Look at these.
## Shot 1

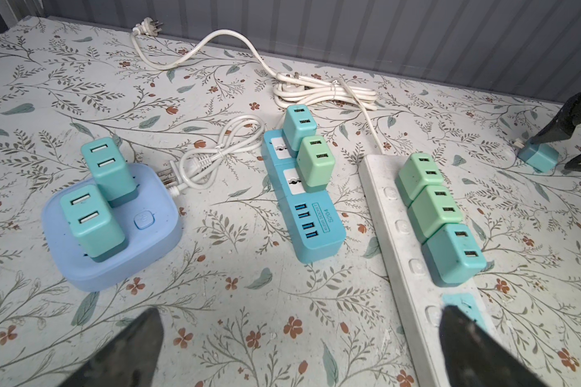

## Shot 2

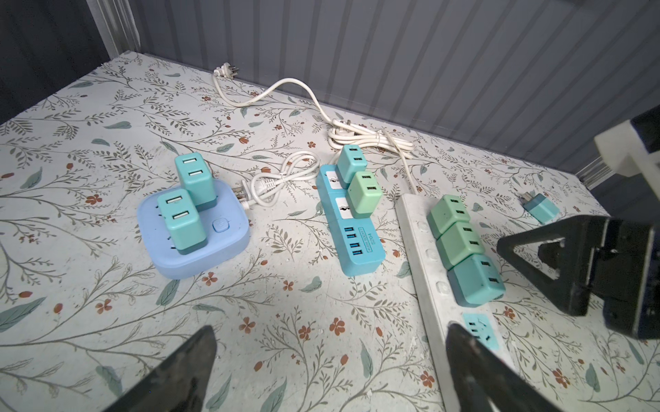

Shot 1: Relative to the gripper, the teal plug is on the left.
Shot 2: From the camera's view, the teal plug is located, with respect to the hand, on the left.
